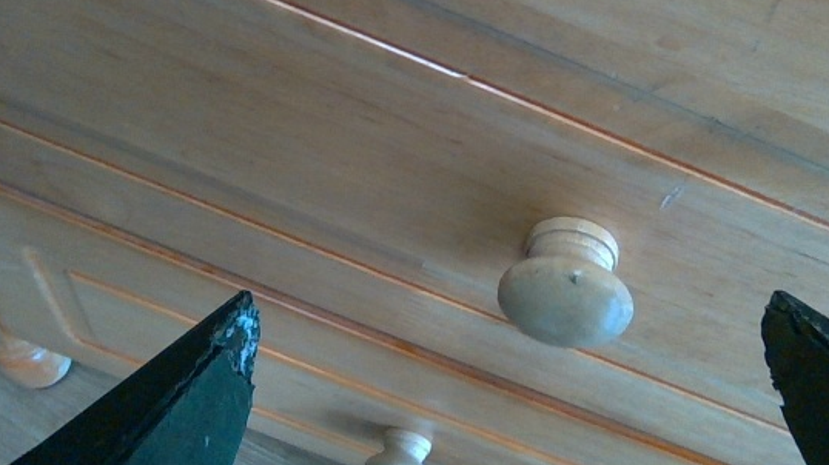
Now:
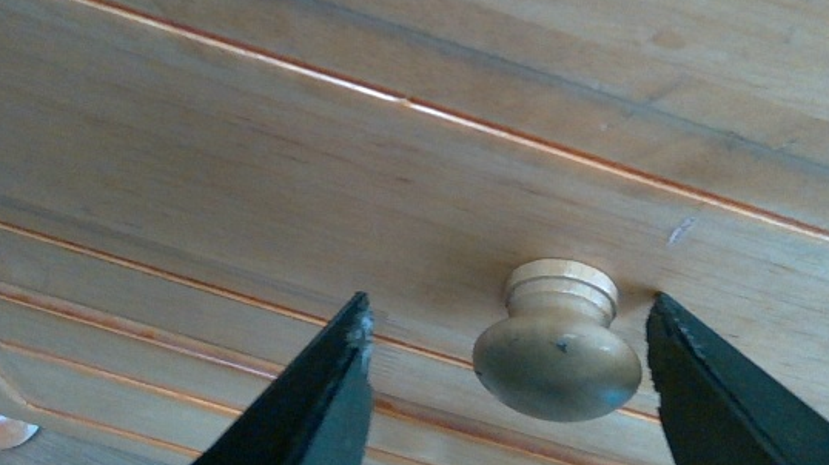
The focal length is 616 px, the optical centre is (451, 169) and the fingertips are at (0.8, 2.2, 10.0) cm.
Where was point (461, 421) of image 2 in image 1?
[470, 369]
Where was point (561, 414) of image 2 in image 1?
[566, 339]
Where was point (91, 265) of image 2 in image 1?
[173, 204]
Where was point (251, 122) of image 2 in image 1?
[341, 87]
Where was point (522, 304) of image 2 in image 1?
[541, 250]
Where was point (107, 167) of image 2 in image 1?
[211, 117]
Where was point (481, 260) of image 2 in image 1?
[509, 216]
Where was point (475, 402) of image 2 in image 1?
[485, 352]
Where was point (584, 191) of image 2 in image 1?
[597, 159]
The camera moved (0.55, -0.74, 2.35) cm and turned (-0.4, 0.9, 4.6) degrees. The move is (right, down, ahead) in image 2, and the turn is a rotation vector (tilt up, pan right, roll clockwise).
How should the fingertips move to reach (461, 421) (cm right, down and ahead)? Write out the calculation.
In image 1: (470, 369)
Lens distortion: small
Corrected for the turn = (470, 369) rotated by (0.4, -0.9, -4.6) degrees = (476, 362)
Parallax in y = 362 - 421 = -59 px
Pixels from centre = 362 - 169 = 193 px
Depth = (focal length × move down - pixels from centre × move ahead) / parallax = (616 × (-0.74) - 193 × 2.35) / (-59) = (-455.84 - 453.55) / (-59) = -909.39 / (-59) = 15.4 cm
Right of the camera = (x - centre x) × depth / focal length = (461 - 451) × 15.4 / 616 = 0.2 cm
Down from the camera = (y - centre y) × depth / focal length = (421 - 169) × 15.4 / 616 = 6.3 cm
Offset = (right, down, depth) - fingertips = (0.2, 6.3, 15.4) - (0.8, 2.2, 10.0) = (-0.6, 4.1, 5.4) cm
Would the fingertips close on that exact spot? no
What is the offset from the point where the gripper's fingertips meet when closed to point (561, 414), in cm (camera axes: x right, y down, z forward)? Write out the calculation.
In image 1: (566, 339)
Lens distortion: small
Corrected for the turn = (566, 339) rotated by (0.4, -0.9, -4.6) degrees = (569, 325)
Parallax in y = 325 - 414 = -89 px
Pixels from centre = 325 - 169 = 156 px
Depth = (focal length × move down - pixels from centre × move ahead) / parallax = (616 × (-0.74) - 156 × 2.35) / (-89) = (-455.84 - 366.6) / (-89) = -822.44 / (-89) = 9.2 cm
Right of the camera = (x - centre x) × depth / focal length = (561 - 451) × 9.2 / 616 = 1.6 cm
Down from the camera = (y - centre y) × depth / focal length = (414 - 169) × 9.2 / 616 = 3.7 cm
Offset = (right, down, depth) - fingertips = (1.6, 3.7, 9.2) - (0.8, 2.2, 10.0) = (0.8, 1.5, -0.8) cm
Would the fingertips close on that exact spot? yes
